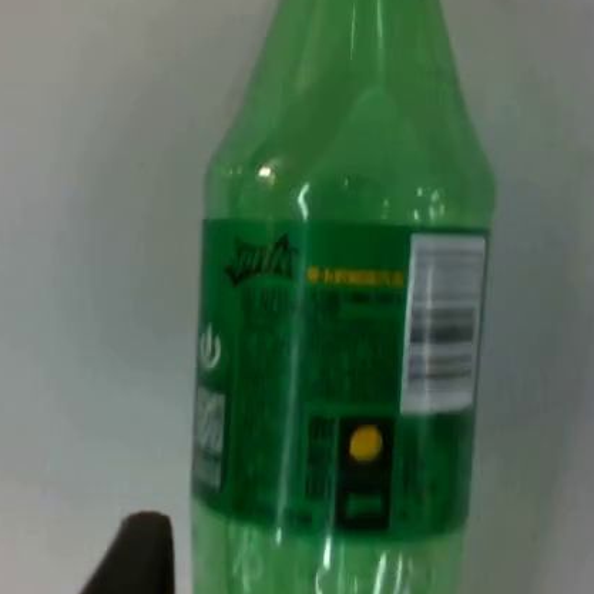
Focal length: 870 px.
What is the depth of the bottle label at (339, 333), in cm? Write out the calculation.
Real size: about 5.8 cm
Edges: (328, 532), (346, 225)
Size in the image = sqrt((346 - 328)^2 + (532 - 225)^2) = 308 px
Depth = focal length * real size / size in the image = 870 * 5.8 / 308 = 16.4 cm
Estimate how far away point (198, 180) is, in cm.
21.9
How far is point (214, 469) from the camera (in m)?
0.171
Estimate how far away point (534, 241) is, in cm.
21.8
